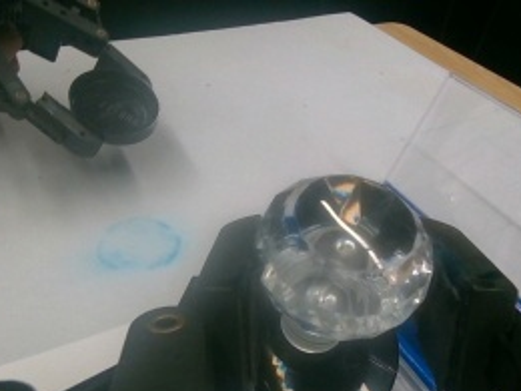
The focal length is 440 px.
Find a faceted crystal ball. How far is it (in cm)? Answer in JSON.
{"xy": [345, 245], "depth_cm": 8.2}
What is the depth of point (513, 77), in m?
1.469
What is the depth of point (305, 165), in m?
0.340
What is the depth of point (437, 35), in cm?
142.3
